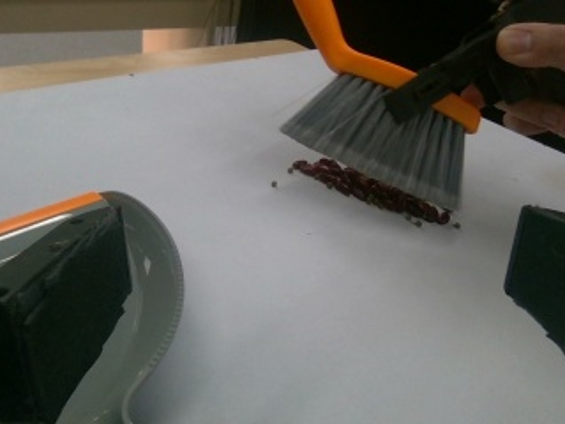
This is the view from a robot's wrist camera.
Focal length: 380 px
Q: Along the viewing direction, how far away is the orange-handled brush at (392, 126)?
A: 27.4 centimeters
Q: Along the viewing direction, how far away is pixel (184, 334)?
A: 19.6 centimeters
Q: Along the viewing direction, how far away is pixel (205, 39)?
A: 175.7 centimeters
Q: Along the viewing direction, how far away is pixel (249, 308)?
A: 21.7 centimeters
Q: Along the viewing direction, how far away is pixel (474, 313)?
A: 25.3 centimeters
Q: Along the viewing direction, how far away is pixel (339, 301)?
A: 23.6 centimeters
